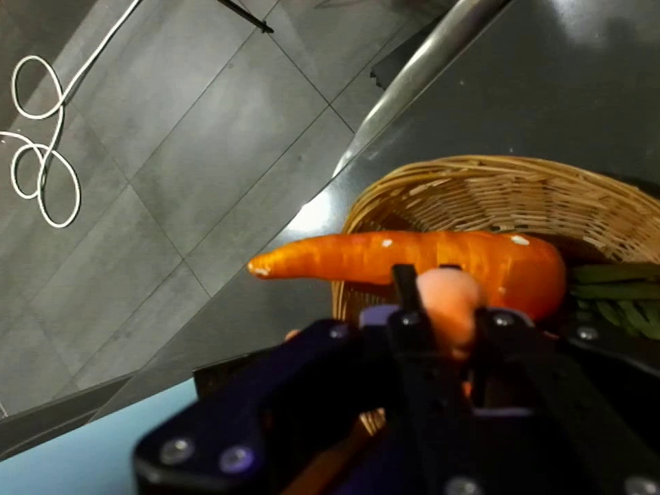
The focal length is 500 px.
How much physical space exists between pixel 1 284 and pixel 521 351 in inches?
81.13

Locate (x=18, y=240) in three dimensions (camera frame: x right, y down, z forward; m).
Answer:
(-1.060, -0.022, 1.740)

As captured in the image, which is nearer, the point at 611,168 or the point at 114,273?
the point at 611,168

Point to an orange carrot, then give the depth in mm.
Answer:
[339,256], 213 mm

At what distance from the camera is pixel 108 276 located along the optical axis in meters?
1.588

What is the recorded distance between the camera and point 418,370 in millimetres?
99

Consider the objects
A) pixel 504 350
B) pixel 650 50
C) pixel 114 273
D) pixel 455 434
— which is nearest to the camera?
pixel 455 434

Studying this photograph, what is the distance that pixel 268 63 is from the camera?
133.0cm

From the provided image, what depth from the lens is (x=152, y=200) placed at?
150.4 cm

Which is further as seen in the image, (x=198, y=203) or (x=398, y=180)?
(x=198, y=203)

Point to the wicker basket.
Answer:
(586, 180)

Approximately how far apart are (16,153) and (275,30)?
1020 millimetres

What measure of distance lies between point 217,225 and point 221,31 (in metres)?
0.531

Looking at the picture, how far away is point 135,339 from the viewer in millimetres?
1554

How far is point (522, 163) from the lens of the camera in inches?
9.17

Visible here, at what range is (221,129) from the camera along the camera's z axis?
1396mm

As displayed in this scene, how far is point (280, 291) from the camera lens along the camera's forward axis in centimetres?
34.7

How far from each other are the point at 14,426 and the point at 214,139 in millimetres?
856

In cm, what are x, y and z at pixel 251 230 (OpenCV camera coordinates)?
(-21.3, -4.6, 137.2)
